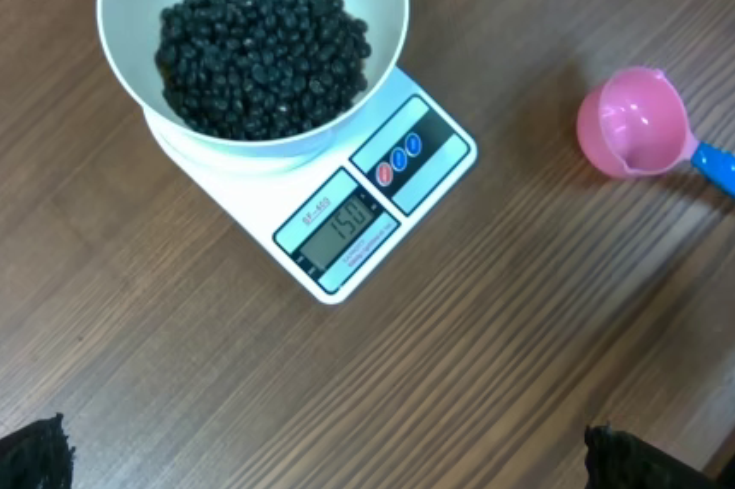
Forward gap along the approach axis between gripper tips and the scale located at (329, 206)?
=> 10.6 in forward.
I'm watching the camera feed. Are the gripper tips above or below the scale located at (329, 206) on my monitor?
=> Below.
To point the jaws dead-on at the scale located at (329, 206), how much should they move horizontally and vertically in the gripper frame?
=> 0.3 in left; 2.2 in down.
